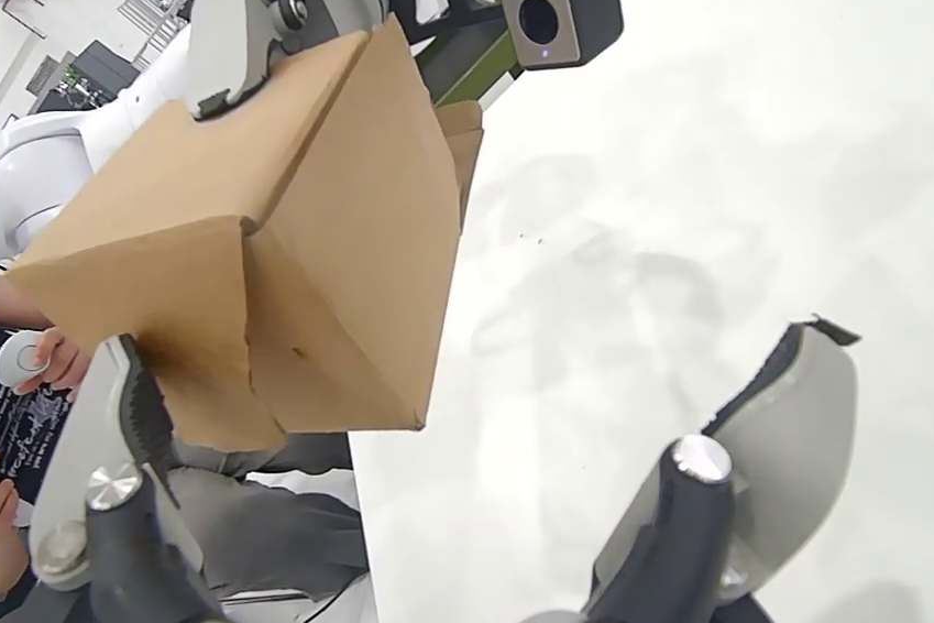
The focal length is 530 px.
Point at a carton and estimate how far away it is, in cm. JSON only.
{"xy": [273, 249], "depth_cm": 10.3}
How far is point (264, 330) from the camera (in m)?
0.118
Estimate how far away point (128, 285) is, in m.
0.116
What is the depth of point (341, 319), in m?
0.117
